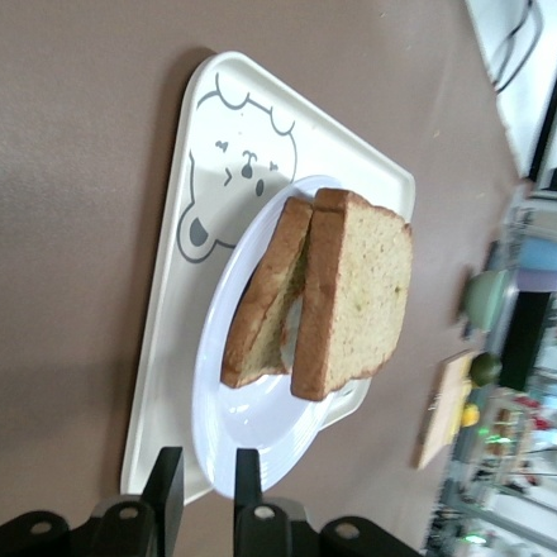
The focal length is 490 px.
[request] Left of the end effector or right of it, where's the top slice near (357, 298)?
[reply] Right
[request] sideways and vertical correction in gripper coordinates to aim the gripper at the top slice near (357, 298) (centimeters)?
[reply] Right: 8 centimeters, up: 6 centimeters
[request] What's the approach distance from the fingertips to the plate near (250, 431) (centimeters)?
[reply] 18 centimeters
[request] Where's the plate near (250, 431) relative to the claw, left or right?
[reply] Right
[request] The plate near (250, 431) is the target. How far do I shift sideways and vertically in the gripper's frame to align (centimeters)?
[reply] Right: 2 centimeters, down: 4 centimeters
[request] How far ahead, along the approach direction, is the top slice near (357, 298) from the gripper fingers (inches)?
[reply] 5 inches
